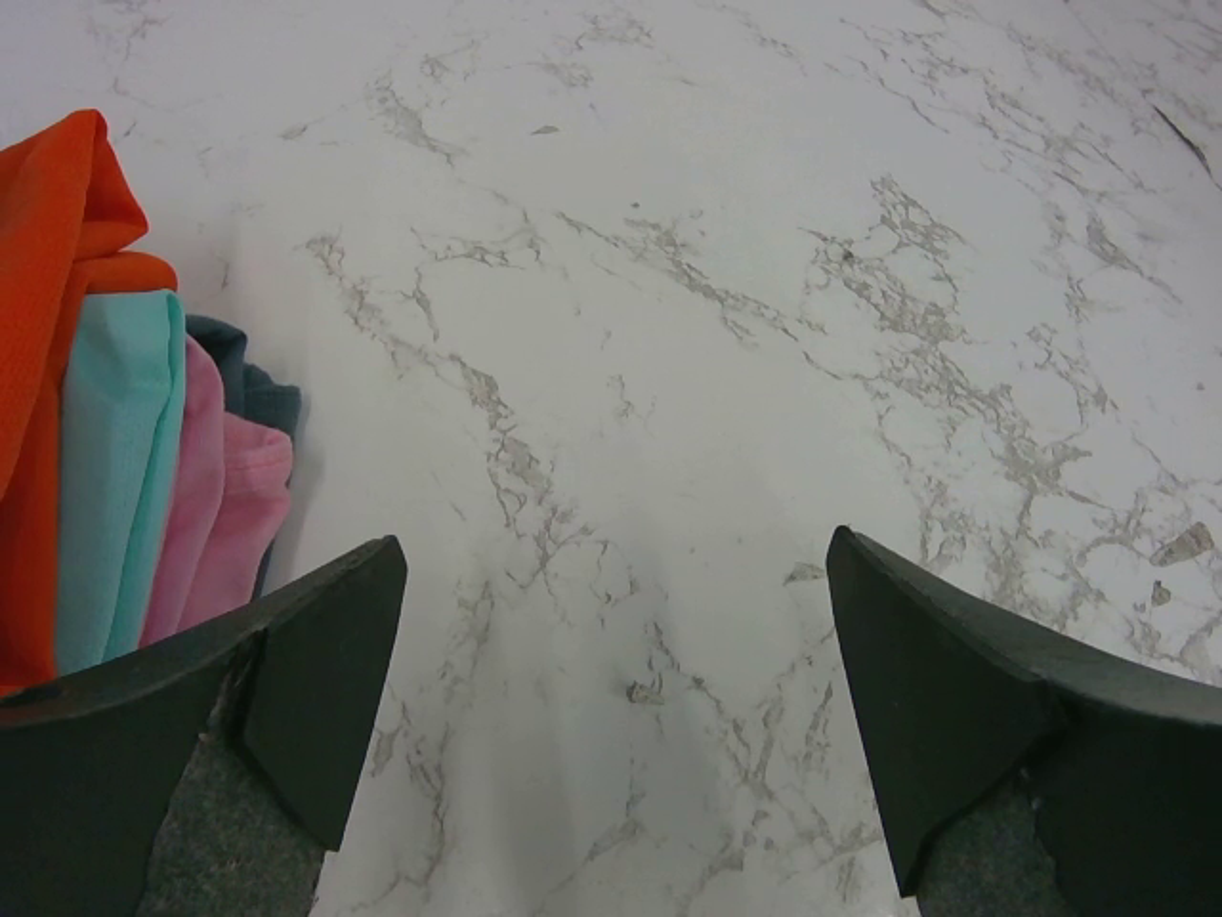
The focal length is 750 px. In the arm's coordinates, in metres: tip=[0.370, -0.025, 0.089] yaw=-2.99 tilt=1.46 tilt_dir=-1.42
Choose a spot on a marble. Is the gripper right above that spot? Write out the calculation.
Marble: pixel (642, 295)
Going straight down, the gripper lands at: (614, 673)
Gap right in the image ≈ 0.011 m
Gap up in the image ≈ 0.143 m
Image right, in the arm's axes = (cos(yaw), sin(yaw)) = (cos(-2.99), sin(-2.99)) = (-0.989, -0.151)
Image up, in the arm's axes = (-sin(yaw), cos(yaw)) = (0.151, -0.989)
Move = gap right * image right + gap up * image up = 0.011 * (-0.989, -0.151) + 0.143 * (0.151, -0.989) = (0.011, -0.143) m
New position = tip + move = (0.370, -0.025) + (0.011, -0.143) = (0.381, -0.168) m
Distance to move = sqrt(0.011^2 + (-0.143)^2) = 0.143 m
Lined up (within 0.02 m)? 0.143 >= 0.02, so no
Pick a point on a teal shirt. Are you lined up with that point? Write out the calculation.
Teal shirt: pixel (125, 383)
Going straight down, the gripper lands at: (614, 673)
Gap right in the image ≈ -0.116 m
Gap up in the image ≈ 0.047 m
Image right, in the arm's axes = (cos(yaw), sin(yaw)) = (cos(-2.99), sin(-2.99)) = (-0.989, -0.151)
Image up, in the arm's axes = (-sin(yaw), cos(yaw)) = (0.151, -0.989)
Move = gap right * image right + gap up * image up = -0.116 * (-0.989, -0.151) + 0.047 * (0.151, -0.989) = (0.122, -0.029) m
New position = tip + move = (0.370, -0.025) + (0.122, -0.029) = (0.492, -0.054) m
Distance to move = sqrt(0.122^2 + (-0.029)^2) = 0.125 m
Lined up (within 0.02 m)? 0.125 >= 0.02, so no
